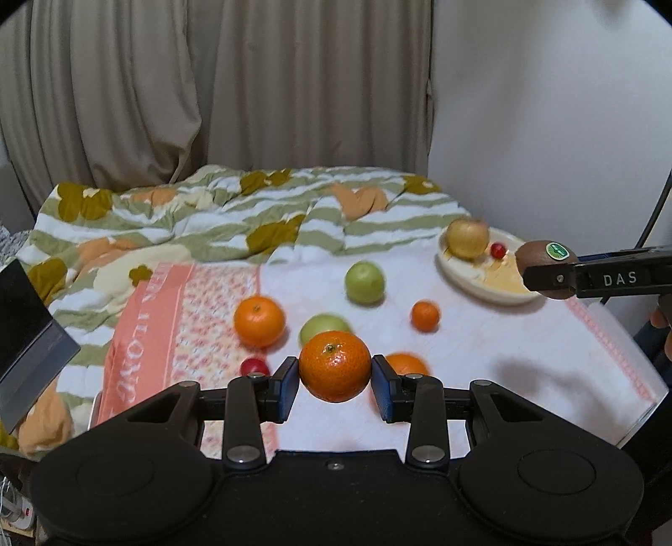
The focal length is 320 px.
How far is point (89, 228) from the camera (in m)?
0.790
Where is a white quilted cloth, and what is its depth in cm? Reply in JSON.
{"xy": [482, 348], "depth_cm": 34.5}
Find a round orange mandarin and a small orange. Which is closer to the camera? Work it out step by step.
Round orange mandarin: at (334, 365), depth ~ 13.8 cm
Small orange: at (424, 315), depth ~ 35.4 cm
Compare the depths: 13.8 < 35.4
Closer: round orange mandarin
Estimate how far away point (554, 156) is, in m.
0.755
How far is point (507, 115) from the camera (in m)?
0.888
